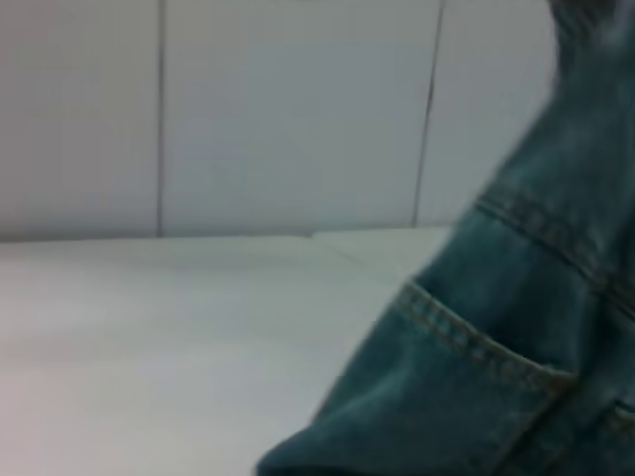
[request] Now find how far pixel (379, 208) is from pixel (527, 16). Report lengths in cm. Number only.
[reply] 35.4
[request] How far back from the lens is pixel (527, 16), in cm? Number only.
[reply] 102.3
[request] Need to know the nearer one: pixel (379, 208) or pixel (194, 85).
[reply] pixel (194, 85)
